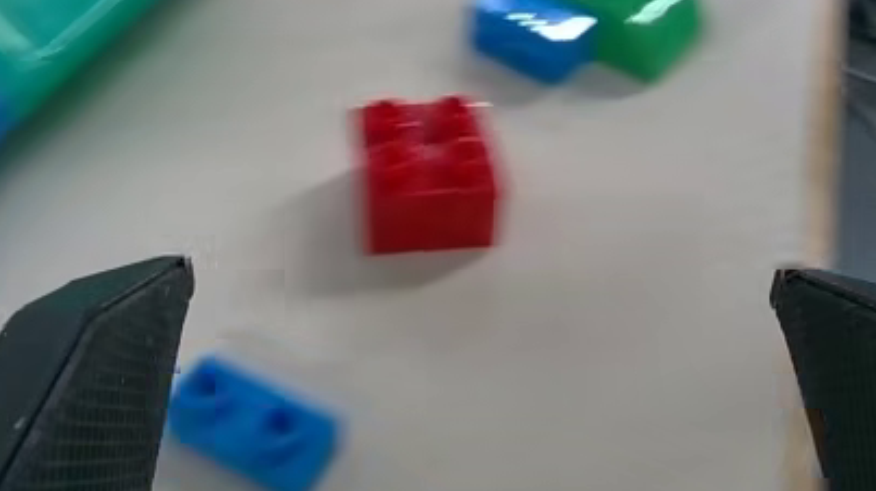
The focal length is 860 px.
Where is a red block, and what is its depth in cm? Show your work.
Position in the image: (431, 170)
Opposite edges: (425, 104), (434, 247)
Size in pixels = sqrt((434 - 425)^2 + (247 - 104)^2) = 143 px
Actual size: about 3.6 cm
Distance = focal length * actual size / size in pixels = 860 * 3.6 / 143 = 21.7 cm
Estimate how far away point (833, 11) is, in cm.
27.4
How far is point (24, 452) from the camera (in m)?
0.06
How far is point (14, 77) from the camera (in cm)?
19.5
